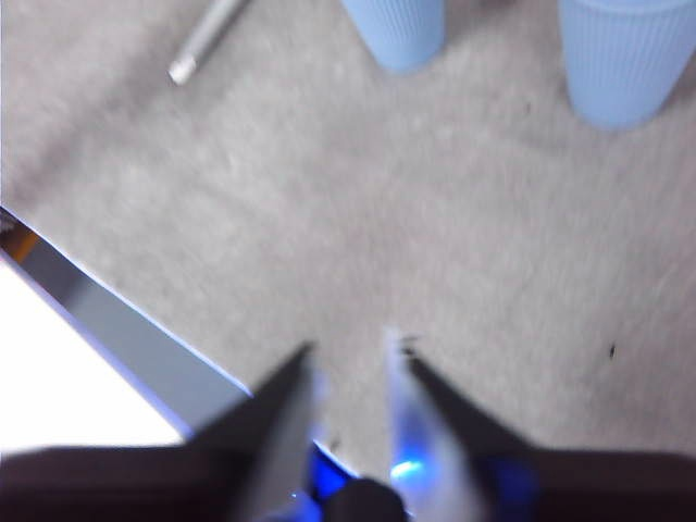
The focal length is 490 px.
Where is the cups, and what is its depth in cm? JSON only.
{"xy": [396, 32], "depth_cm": 33.4}
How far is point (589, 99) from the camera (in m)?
0.288
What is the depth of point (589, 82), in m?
0.271
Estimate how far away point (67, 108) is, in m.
0.501
